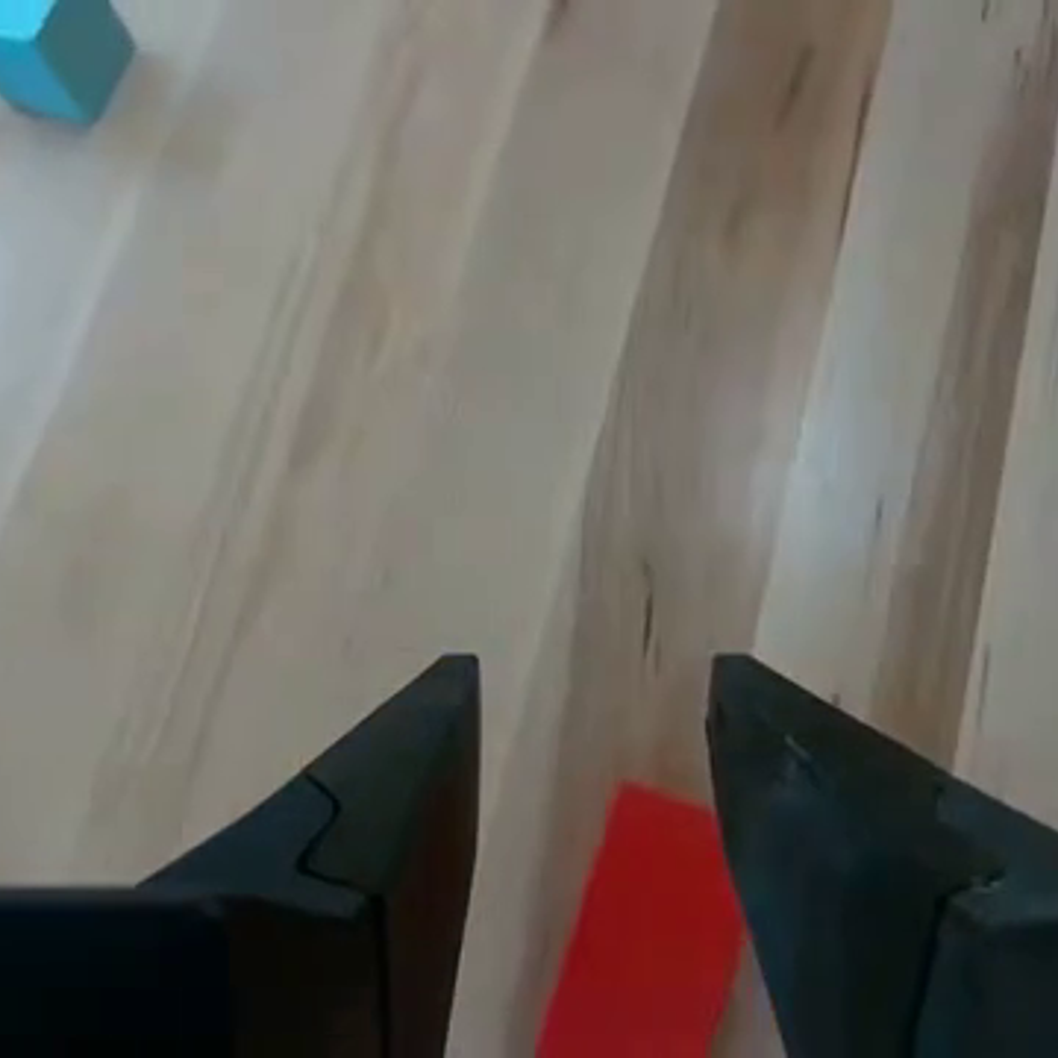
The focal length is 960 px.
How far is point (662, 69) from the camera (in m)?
0.246
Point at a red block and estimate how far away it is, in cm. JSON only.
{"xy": [648, 918], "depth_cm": 18.3}
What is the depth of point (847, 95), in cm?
23.8
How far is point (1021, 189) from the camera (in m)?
0.226
